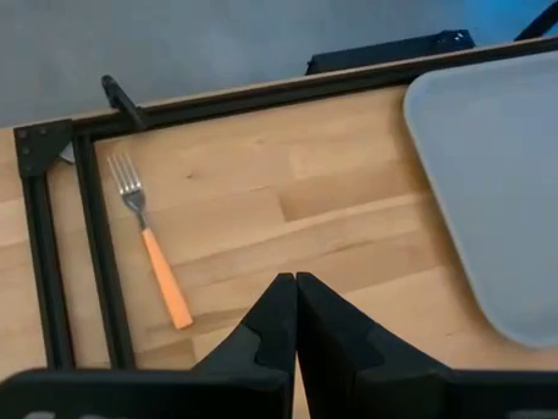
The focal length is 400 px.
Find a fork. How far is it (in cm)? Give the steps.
Position in the image: (122, 170)
Opposite edges: (118, 159), (185, 326)
Size in pixels = √((185 - 118)² + (326 - 159)²) = 180 px
Physical size ≈ 20.1 cm
Depth = focal length × physical size / size in pixels = 400 × 20.1 / 180 = 44.7 cm
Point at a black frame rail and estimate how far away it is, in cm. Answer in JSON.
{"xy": [44, 139], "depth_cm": 41.9}
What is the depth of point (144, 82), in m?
1.34
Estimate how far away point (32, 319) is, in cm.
38.7
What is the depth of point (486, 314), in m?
0.44
